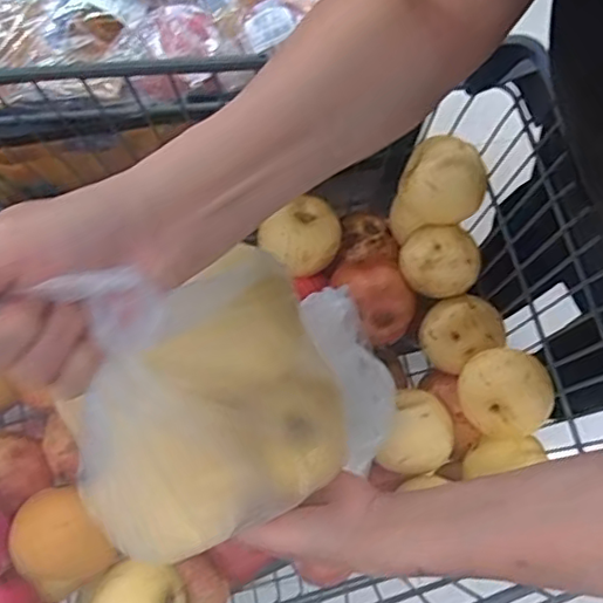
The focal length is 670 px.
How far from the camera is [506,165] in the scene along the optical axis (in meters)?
0.956

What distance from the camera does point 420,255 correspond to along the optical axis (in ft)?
2.144

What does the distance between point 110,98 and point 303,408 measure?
1.032ft

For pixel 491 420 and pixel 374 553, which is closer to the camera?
pixel 374 553

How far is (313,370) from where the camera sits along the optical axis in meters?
0.451

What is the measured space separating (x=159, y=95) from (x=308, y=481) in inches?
13.34

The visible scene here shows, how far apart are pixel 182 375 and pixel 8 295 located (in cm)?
9.6

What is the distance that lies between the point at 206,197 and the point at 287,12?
309mm

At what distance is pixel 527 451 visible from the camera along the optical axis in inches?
24.44

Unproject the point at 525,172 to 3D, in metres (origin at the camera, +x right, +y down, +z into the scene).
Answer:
(0.312, -0.180, 0.939)

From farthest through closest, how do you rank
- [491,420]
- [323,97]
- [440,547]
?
[491,420]
[440,547]
[323,97]

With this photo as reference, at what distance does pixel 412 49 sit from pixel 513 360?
12.57 inches

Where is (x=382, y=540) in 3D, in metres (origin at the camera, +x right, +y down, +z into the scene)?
(0.052, 0.154, 0.436)

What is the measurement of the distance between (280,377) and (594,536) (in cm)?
19.8

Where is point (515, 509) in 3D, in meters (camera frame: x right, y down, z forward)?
(0.125, 0.122, 0.393)

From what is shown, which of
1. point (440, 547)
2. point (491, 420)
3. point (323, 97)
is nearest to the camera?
point (323, 97)

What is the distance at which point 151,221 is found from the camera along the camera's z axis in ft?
0.989

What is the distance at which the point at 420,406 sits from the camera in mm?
635

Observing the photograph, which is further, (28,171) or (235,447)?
(28,171)

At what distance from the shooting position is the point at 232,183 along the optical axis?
0.329m

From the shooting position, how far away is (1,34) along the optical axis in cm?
58.0

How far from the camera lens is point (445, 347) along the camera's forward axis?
656mm

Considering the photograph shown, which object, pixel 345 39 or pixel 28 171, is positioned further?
pixel 28 171
